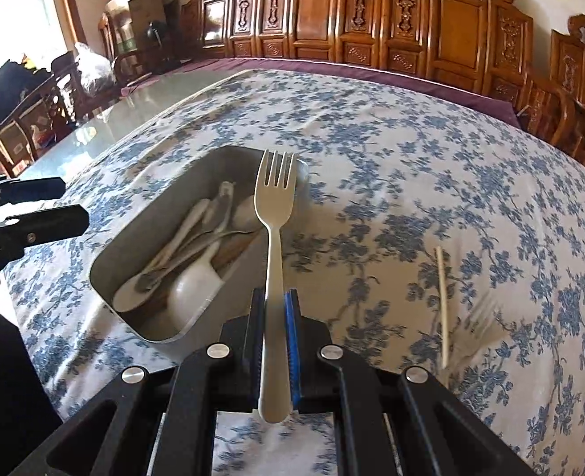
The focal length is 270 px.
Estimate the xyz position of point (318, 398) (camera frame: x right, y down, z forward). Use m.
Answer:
(0.008, 0.045, 0.068)

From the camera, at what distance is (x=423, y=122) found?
42.5 cm

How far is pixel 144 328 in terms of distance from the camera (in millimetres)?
209

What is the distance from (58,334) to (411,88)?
1.159 meters

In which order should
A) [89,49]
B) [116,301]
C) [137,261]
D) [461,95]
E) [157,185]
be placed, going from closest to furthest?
[116,301]
[137,261]
[157,185]
[461,95]
[89,49]

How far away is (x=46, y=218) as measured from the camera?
0.101 metres

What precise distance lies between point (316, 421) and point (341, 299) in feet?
0.332

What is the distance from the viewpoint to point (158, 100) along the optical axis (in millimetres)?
631

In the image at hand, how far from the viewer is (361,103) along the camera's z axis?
0.482 m

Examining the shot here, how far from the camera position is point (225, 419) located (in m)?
0.161

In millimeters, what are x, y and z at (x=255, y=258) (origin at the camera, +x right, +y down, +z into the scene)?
(-27, 15, 201)

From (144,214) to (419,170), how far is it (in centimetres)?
33.1

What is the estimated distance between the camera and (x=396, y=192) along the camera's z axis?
0.304 m

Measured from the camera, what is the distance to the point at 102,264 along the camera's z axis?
20.0 centimetres

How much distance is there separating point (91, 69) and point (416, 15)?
201.3 centimetres

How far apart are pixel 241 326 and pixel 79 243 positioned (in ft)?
1.031

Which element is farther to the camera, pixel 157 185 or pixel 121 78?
pixel 121 78

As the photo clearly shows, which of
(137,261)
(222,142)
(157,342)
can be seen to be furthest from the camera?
(222,142)

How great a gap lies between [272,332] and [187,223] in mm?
196

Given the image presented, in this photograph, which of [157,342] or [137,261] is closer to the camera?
[157,342]

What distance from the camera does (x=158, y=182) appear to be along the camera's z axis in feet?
1.161

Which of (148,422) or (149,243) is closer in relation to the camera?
(148,422)

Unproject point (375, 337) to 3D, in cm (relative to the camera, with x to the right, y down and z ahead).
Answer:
(6.6, 7.7, 19.7)
